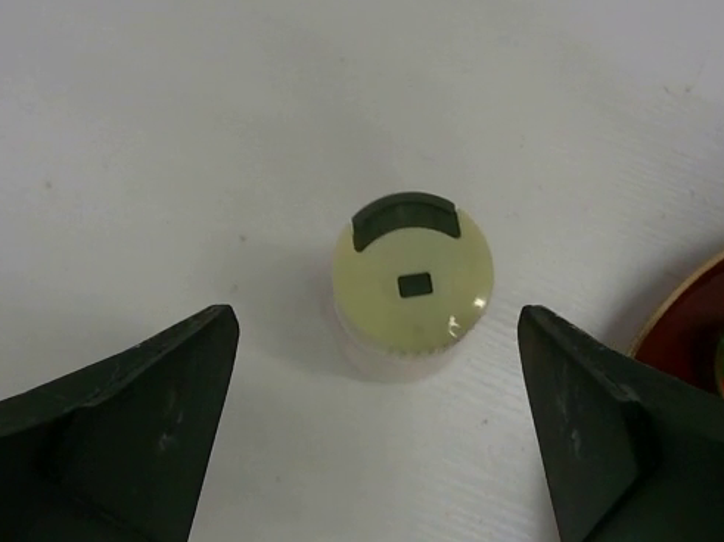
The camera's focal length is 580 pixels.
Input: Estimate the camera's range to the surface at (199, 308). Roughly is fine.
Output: 269 millimetres
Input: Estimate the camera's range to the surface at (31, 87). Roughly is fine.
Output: 293 millimetres
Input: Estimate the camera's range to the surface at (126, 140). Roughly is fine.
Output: 286 millimetres
